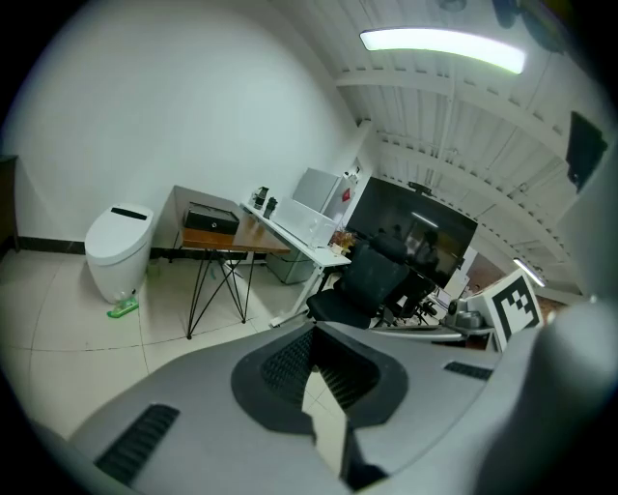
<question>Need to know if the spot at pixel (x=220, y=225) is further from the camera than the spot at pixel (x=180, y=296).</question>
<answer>no</answer>
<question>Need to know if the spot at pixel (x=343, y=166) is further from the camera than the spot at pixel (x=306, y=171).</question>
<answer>yes</answer>
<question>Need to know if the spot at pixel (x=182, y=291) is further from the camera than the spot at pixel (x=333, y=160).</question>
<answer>no</answer>
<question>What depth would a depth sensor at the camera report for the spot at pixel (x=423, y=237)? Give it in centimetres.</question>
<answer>119.6 cm</answer>
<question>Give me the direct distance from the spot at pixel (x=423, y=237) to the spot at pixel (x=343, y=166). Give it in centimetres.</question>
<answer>163.5 cm</answer>
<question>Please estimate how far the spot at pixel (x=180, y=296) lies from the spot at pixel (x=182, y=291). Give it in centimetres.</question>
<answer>6.1 cm</answer>
